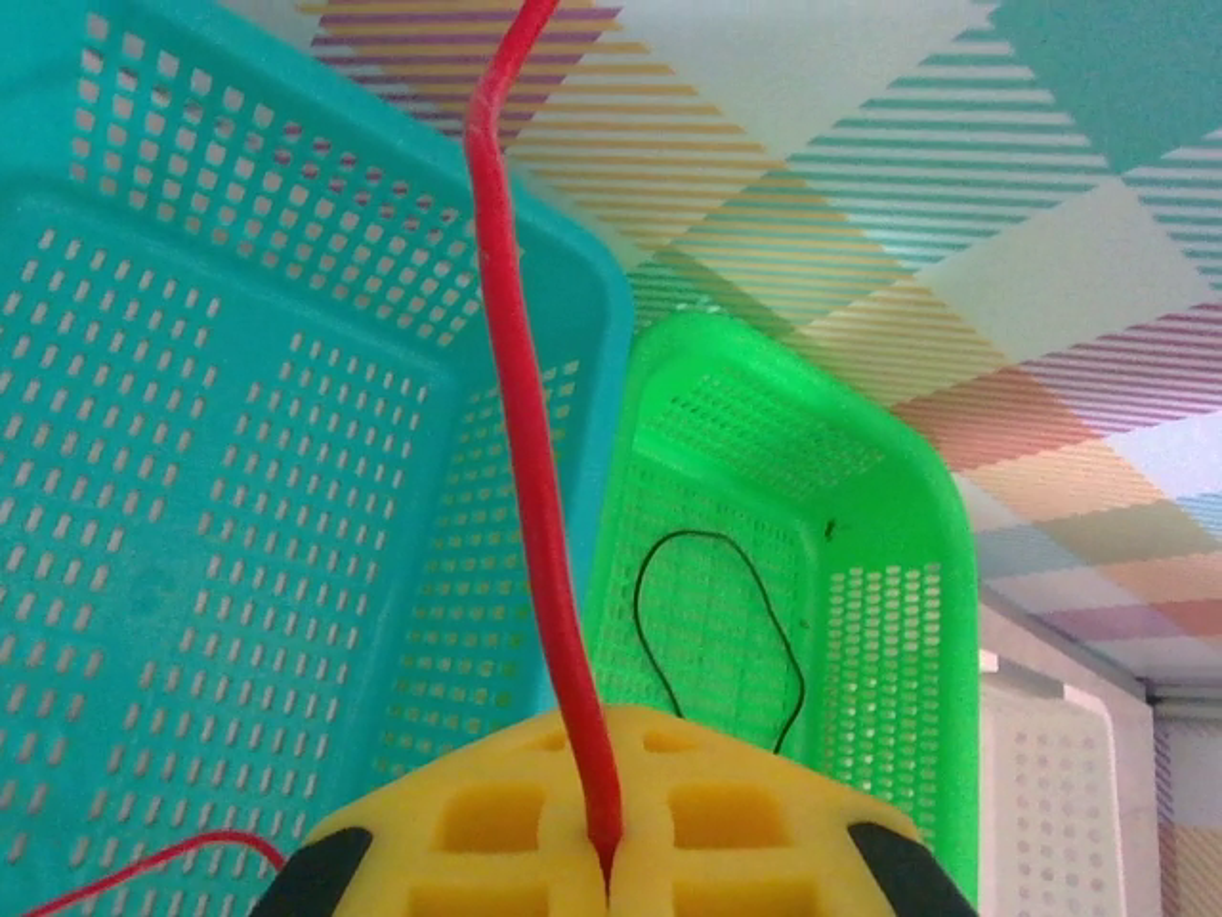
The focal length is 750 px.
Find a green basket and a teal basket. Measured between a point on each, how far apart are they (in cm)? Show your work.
Green basket: at (816, 514), depth ~ 48.8 cm
Teal basket: at (264, 606), depth ~ 30.7 cm
Gap in the image plane ~ 28.0 cm
Depth gap = 48.8 - 30.7 = 18.1 cm
Total distance = sqrt(gap in the image plane**2 + depth gap**2) = sqrt(28.0**2 + 18.1**2) = 33.3 cm
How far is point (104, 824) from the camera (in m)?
0.264
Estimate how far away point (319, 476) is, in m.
0.332
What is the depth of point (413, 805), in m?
0.067
